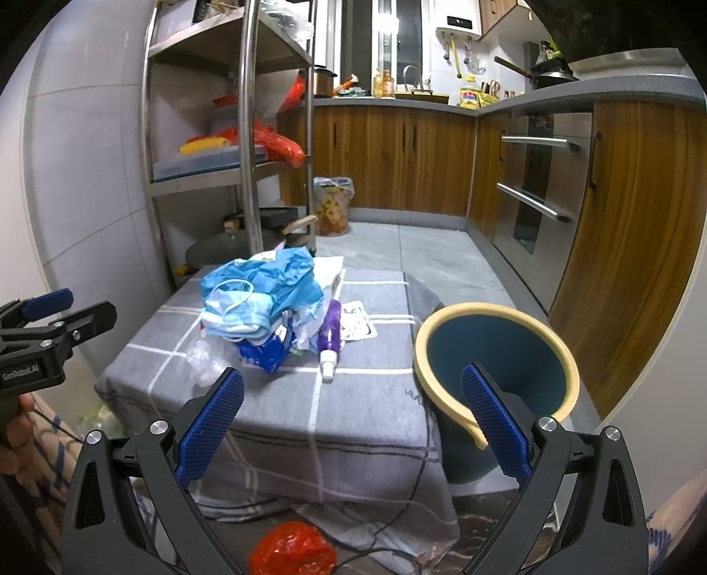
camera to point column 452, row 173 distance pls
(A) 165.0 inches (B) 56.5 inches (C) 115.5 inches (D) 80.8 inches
(B) 56.5 inches
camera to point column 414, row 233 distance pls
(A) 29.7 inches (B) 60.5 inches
(B) 60.5 inches
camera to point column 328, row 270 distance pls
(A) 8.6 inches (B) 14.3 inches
(B) 14.3 inches
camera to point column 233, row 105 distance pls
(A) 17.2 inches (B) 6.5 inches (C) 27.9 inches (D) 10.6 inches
(C) 27.9 inches
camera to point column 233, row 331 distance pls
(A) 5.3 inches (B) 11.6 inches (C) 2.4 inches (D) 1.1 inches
(B) 11.6 inches
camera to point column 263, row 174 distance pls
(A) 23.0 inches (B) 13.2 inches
(A) 23.0 inches
